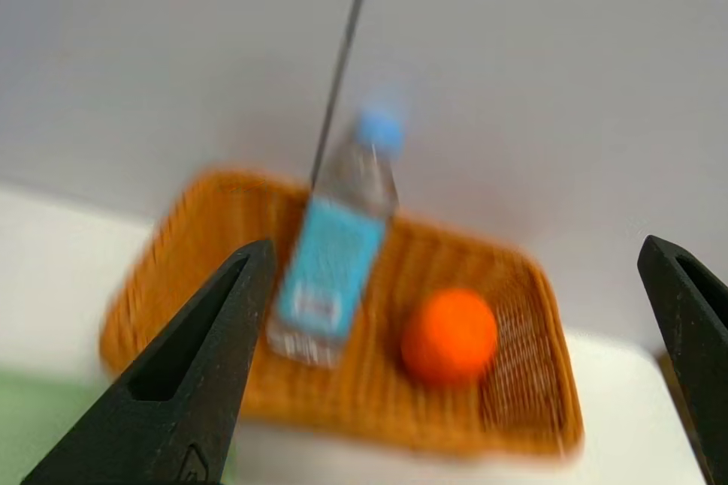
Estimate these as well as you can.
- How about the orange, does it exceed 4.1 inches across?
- No
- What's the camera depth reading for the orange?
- 14.3 inches
